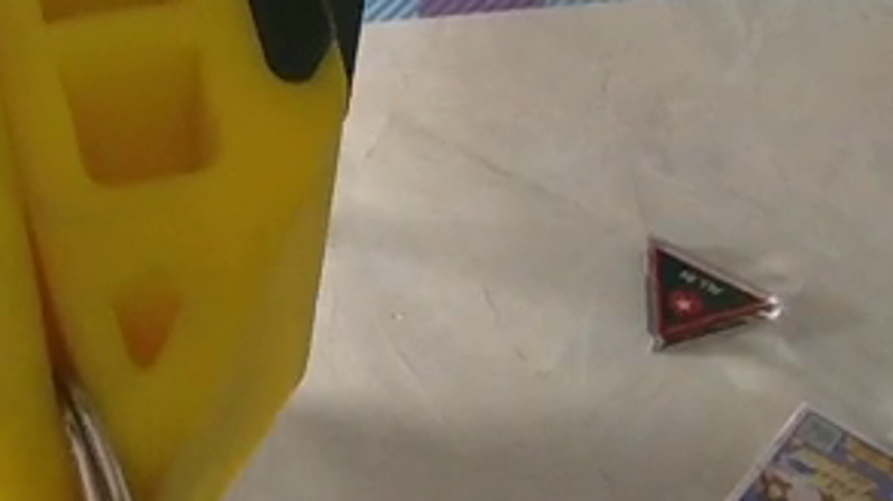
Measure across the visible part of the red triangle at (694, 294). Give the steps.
True size ≈ 5.5 cm
Edge pixels: (645, 294), (763, 294)
Size in pixels = 763 - 645 = 118 px
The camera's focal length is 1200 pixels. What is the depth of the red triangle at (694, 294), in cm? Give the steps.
Distance from the camera = focal length × true size / size in pixels = 1200 × 5.5 / 118 = 55.9 cm
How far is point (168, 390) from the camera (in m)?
0.077
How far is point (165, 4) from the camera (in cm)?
9.0
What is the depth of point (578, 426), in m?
0.503
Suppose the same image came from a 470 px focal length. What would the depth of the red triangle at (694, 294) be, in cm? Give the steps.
Distance from the camera = focal length × true size / size in pixels = 470 × 5.5 / 118 = 21.9 cm
